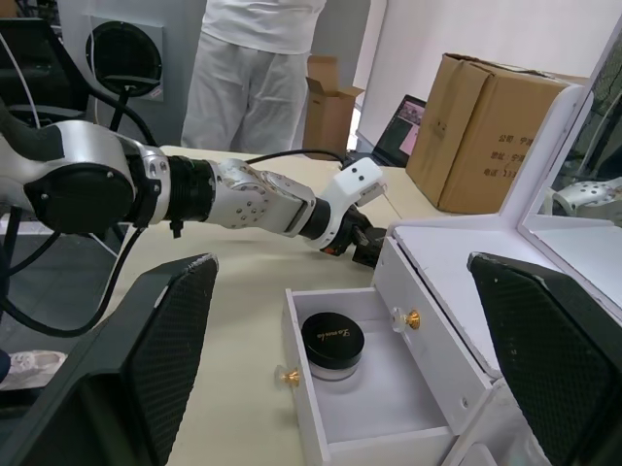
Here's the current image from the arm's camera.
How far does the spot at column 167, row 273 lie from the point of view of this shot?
roughly 7.6 cm
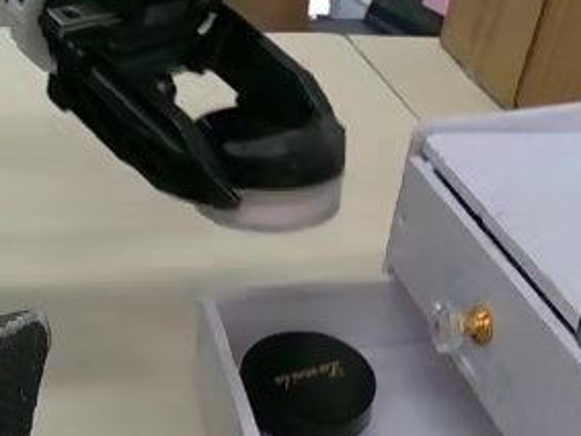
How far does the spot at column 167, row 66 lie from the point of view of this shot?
roughly 30.1 cm
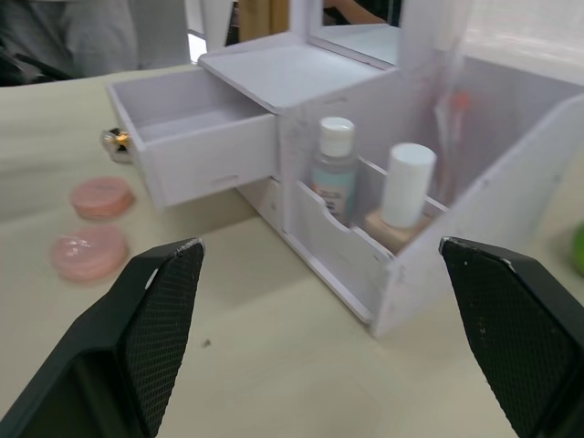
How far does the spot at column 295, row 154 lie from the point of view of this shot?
roughly 26.5 cm
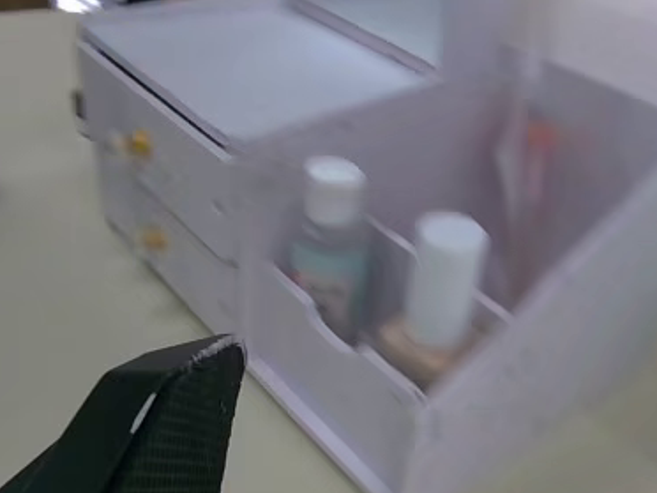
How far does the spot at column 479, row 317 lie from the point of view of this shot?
roughly 24.0 cm
